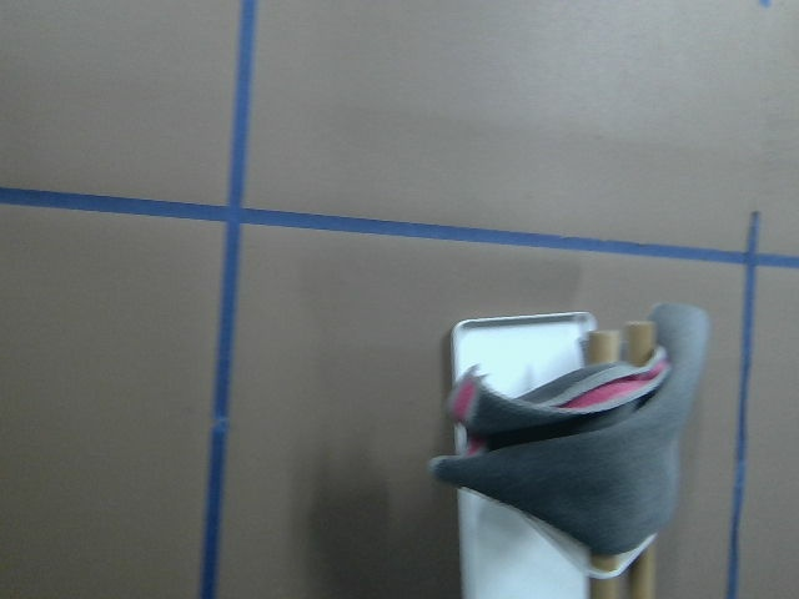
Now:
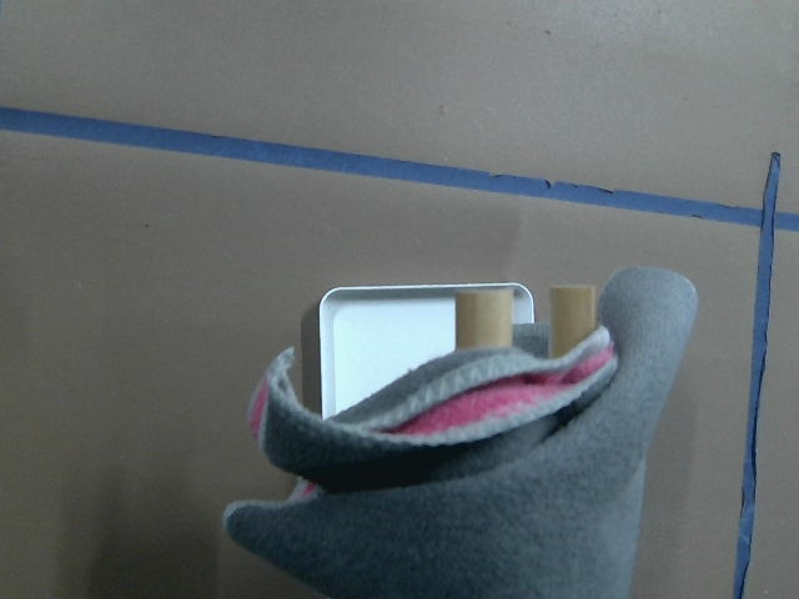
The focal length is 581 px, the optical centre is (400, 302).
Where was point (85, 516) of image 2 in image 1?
[308, 476]
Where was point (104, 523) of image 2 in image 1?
[320, 481]
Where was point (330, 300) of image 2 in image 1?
[460, 328]
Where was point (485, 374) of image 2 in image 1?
[609, 381]
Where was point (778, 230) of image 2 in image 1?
[757, 267]
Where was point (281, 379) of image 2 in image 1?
[484, 386]
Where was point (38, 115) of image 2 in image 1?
[272, 213]
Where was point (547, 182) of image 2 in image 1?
[599, 240]
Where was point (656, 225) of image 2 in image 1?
[673, 267]
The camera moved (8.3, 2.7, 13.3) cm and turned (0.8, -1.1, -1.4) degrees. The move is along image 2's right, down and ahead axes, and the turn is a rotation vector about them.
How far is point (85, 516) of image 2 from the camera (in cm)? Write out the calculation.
Same point in image 1: (308, 476)
Lens distortion: small
Corrected for the turn = (308, 476) rotated by (-0.8, 1.1, 1.4) degrees = (315, 482)
Parallax in x = 315 − 85 = 230 px
Pixels from centre = 315 − 400 = -85 px
Depth = (focal length × move right − pixels from centre × move ahead) ÷ parallax = (581 × 8.3 − (-85) × 13.3) ÷ 230 = (4822.3 − (-1130.5)) ÷ 230 = 5952.8 ÷ 230 = 25.9 cm
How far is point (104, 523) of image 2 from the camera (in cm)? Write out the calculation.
Same point in image 1: (320, 481)
Lens distortion: small
Corrected for the turn = (320, 481) rotated by (-0.8, 1.1, 1.4) degrees = (327, 488)
Parallax in x = 327 − 104 = 223 px
Pixels from centre = 327 − 400 = -73 px
Depth = (focal length × move right − pixels from centre × move ahead) ÷ parallax = (581 × 8.3 − (-73) × 13.3) ÷ 223 = (4822.3 − (-970.9)) ÷ 223 = 5793.2 ÷ 223 = 26.0 cm
